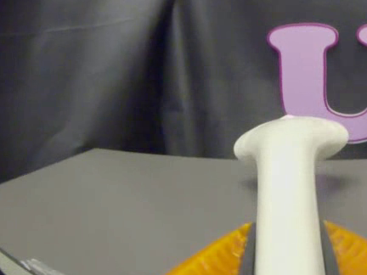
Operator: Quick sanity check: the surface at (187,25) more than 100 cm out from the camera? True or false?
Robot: False
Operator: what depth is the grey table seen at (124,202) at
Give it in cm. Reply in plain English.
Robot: Along the camera's viewing axis, the grey table seen at (124,202) is 27.5 cm out.
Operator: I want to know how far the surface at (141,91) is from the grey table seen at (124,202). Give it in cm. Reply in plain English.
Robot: The segment joining the surface at (141,91) and the grey table seen at (124,202) has a length of 30.8 cm.
